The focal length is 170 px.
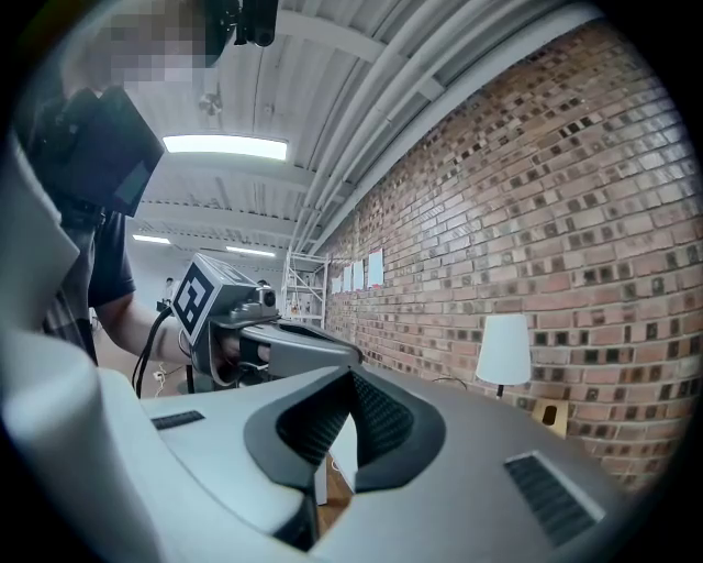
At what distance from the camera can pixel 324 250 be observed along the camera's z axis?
2.916 metres

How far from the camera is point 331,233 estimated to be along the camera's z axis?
267.9 cm

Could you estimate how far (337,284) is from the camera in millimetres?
2101

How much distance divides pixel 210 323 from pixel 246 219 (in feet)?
12.388

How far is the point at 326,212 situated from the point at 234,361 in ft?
10.199

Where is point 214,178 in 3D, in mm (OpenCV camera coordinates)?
(-2173, -1627, 1983)

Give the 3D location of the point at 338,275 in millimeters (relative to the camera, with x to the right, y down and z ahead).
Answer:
(-139, -54, 2099)

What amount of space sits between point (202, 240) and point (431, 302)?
512.5 centimetres

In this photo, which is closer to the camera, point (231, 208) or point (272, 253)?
point (231, 208)

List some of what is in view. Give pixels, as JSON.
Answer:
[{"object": "lamp", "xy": [506, 350]}]

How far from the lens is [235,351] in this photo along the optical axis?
131 millimetres

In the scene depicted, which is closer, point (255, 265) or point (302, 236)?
point (302, 236)

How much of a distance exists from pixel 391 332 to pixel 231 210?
375.6 centimetres

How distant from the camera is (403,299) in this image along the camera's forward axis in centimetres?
101.8

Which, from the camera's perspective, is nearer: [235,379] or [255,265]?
[235,379]

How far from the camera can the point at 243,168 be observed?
5.315 feet

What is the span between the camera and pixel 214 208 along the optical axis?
107.52 inches

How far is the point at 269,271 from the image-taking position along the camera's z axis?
4225 millimetres
